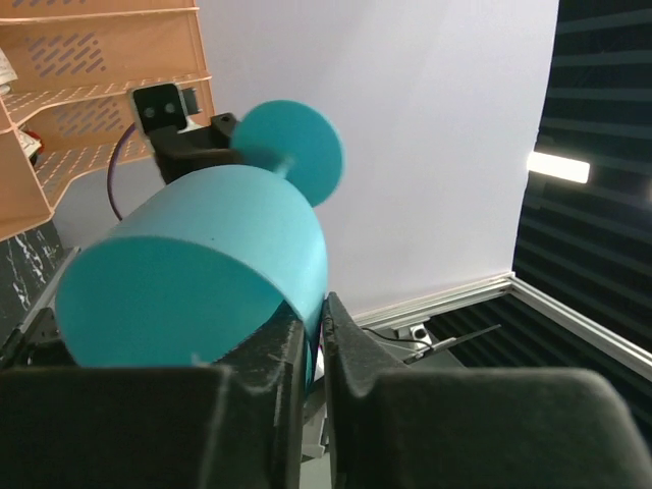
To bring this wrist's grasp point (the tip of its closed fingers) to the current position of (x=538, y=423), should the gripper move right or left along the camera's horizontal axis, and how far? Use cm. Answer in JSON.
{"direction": "right", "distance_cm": 1.9}

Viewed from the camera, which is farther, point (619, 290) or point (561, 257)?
point (561, 257)

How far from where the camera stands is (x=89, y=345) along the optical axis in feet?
0.417

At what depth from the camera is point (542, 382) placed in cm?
3.3

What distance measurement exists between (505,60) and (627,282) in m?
1.930

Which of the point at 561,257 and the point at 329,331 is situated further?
the point at 561,257

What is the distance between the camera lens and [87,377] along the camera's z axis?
0.033 meters

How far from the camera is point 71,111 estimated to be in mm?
553

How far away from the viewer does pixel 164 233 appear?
104mm

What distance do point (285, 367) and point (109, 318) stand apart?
0.278 feet

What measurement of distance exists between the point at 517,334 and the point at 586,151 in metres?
1.471

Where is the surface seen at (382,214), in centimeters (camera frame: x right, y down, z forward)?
(13.3, -6.9, 83.5)

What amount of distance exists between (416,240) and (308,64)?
438 millimetres

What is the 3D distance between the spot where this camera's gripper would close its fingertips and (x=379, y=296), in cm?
80.3

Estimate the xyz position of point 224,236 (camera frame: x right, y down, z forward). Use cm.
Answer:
(-2.6, -0.3, 10.9)

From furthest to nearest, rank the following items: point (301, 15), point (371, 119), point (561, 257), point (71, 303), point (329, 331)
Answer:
point (561, 257) > point (371, 119) > point (301, 15) > point (71, 303) > point (329, 331)

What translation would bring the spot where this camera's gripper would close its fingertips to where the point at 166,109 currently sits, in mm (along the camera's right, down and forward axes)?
(-132, -140, 200)

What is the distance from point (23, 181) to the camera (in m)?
0.350

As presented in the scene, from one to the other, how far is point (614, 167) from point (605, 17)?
738mm

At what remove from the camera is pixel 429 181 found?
835 mm

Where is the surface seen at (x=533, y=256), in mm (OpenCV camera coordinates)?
(1448, 59, 2673)

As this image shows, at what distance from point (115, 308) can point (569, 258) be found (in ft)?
9.132

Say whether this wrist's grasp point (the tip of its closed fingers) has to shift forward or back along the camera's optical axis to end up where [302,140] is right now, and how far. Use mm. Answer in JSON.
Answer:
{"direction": "forward", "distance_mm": 100}

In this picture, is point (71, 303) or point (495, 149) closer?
point (71, 303)

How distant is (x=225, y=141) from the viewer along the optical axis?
0.320 m

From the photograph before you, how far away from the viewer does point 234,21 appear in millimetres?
613

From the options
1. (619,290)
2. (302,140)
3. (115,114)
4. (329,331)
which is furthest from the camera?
(619,290)
